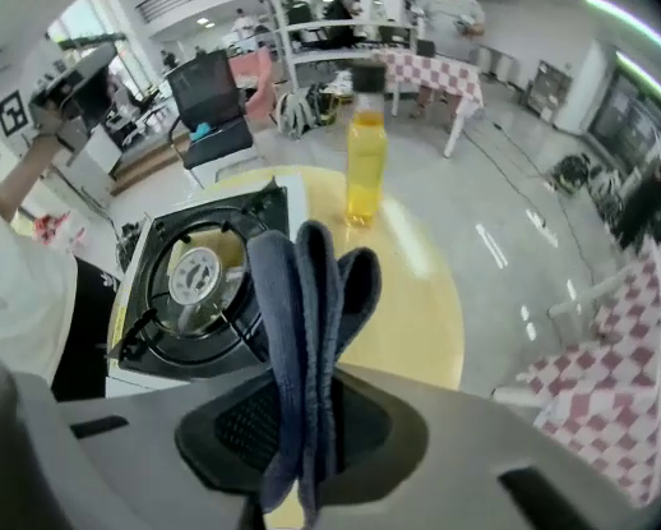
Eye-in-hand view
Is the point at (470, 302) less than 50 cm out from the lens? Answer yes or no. No
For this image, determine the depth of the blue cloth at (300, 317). Roughly 7.3 cm
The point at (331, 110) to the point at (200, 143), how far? Roughly 133.3 cm
